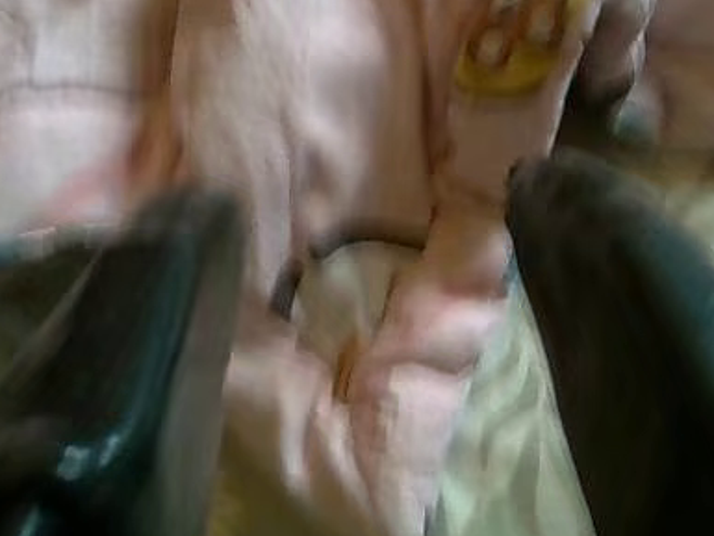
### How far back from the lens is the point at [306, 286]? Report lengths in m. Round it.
I'd estimate 0.29 metres.

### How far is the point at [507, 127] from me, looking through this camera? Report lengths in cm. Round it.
Estimated at 28 centimetres.

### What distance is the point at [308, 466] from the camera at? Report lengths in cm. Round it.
Estimated at 27 centimetres.

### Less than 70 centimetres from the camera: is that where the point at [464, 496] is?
Yes

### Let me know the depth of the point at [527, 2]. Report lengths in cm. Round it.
26 centimetres.

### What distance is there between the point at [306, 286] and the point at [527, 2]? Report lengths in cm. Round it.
I get 13 centimetres.

